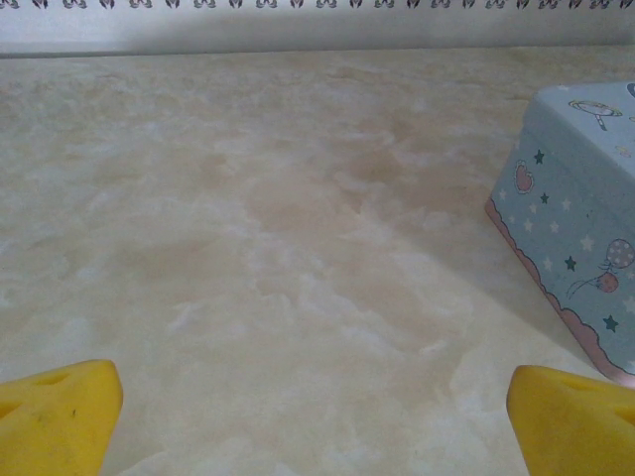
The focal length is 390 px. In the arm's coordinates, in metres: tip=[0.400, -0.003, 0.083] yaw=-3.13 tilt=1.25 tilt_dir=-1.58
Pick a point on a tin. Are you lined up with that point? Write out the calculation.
Tin: pixel (580, 228)
Going straight down, the gripper lands at: (302, 468)
Offset right in the picture ≈ 0.120 m
Offset up in the picture ≈ 0.085 m
Picture right, in the arm's axes = (cos(yaw), sin(yaw)) = (cos(-3.13), sin(-3.13)) = (-1.000, -0.012)
Picture up, in the arm's axes = (-sin(yaw), cos(yaw)) = (0.012, -1.000)
Move = offset right × picture right + offset up × picture up = 0.120 × (-1.000, -0.012) + 0.085 × (0.012, -1.000) = (-0.119, -0.086) m
Target = tip + move = (0.400, -0.003) + (-0.119, -0.086) = (0.281, -0.089) m
Length of the move = √((-0.119)² + (-0.086)²) = 0.147 m
Lined up (within 0.02 m)? 0.147 ≥ 0.02, so no
